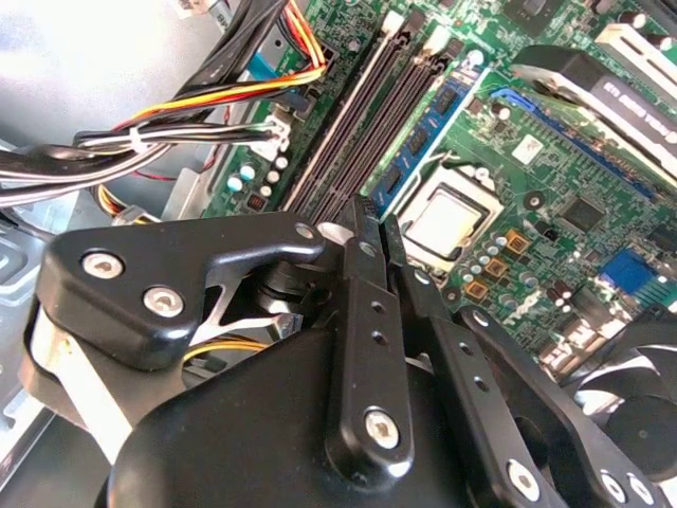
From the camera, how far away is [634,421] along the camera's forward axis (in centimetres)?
18.9

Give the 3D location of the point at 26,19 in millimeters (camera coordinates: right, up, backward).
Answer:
(-152, 114, -204)

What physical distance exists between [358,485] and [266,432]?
0.016 m

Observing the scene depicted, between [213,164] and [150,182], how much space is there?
1.61 inches

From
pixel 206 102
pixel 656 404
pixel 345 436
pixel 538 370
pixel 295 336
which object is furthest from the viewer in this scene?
pixel 656 404

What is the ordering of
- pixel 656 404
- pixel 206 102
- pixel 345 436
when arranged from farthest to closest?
pixel 656 404 > pixel 206 102 > pixel 345 436

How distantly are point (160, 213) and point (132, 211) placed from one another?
0.118ft

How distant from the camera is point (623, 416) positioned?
0.194 metres

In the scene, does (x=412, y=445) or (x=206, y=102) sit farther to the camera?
(x=206, y=102)

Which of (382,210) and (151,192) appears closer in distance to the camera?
(382,210)

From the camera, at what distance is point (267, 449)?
0.201 ft

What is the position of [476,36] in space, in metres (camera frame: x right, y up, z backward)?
(0.065, 0.100, -0.195)

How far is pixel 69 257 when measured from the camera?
7.1cm

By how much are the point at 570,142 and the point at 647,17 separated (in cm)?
5.9

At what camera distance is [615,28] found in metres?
0.185

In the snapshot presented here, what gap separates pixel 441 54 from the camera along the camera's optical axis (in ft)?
0.602

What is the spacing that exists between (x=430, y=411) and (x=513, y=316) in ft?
0.706

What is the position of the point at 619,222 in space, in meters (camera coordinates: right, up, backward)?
(0.164, 0.016, -0.240)

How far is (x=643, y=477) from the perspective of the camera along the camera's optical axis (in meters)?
0.085

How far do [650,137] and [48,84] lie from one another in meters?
0.274

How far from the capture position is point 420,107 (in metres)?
0.207

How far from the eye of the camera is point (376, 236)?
0.140 meters
